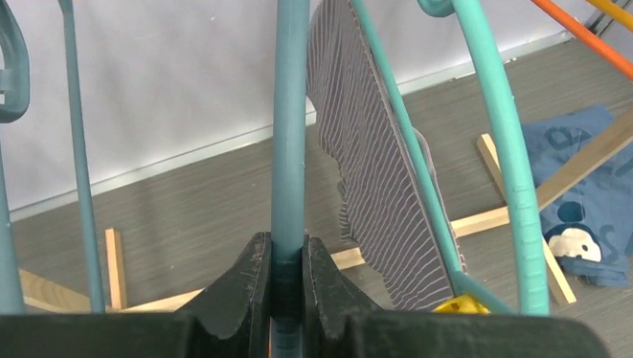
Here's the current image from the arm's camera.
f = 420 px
Q1. Which has the larger distance to the camera, point x=599, y=34 or point x=134, y=96?
A1. Point x=599, y=34.

Q2. Given 30 cm, is point x=296, y=126 nearer the camera than that?
A2. Yes.

Q3. What's the depth to point x=530, y=231 in cm?
A3. 15.1 cm.

Q4. I need to know which is nearer the camera, point x=111, y=327 or point x=302, y=333.
A4. Point x=111, y=327.

Q5. How far into the scene is point x=425, y=102, counting from the camera in cm?
A5. 73.1 cm.

